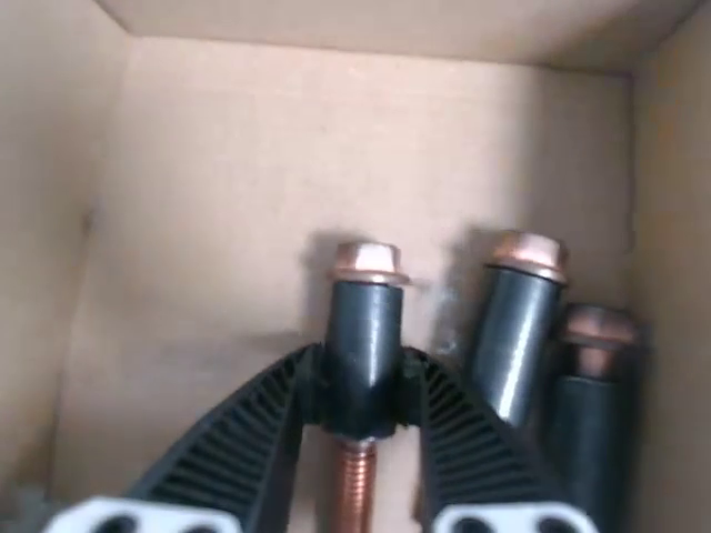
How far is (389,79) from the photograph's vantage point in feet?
0.451

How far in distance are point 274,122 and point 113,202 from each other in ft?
0.164

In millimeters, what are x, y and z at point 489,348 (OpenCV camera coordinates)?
(28, 19, 118)

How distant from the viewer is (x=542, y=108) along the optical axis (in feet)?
0.439

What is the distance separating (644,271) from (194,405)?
11.9 centimetres

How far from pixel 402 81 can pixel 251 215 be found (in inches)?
2.17

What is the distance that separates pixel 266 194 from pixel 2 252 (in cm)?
6.3

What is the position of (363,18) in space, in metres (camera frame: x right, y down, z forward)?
(-0.001, -0.061, 0.123)

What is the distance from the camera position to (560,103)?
0.438ft

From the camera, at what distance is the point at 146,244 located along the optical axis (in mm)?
138

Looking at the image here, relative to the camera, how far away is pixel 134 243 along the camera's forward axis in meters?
0.138

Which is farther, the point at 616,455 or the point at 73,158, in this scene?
the point at 73,158

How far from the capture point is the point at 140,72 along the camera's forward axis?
0.144m

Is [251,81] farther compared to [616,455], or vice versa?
[251,81]

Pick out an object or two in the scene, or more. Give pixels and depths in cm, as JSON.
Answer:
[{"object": "cardboard box", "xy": [222, 166], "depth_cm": 13.8}]

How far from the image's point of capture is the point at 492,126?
0.134 m

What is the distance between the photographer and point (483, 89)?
135 mm
